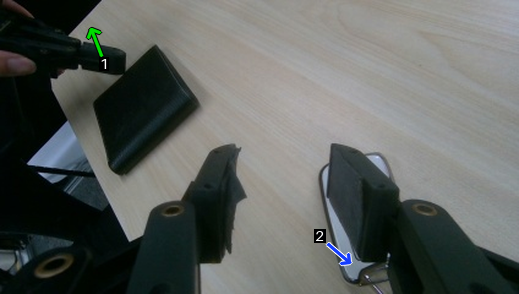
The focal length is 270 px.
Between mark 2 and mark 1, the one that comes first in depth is mark 2.
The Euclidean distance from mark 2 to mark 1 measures 17.8 inches.
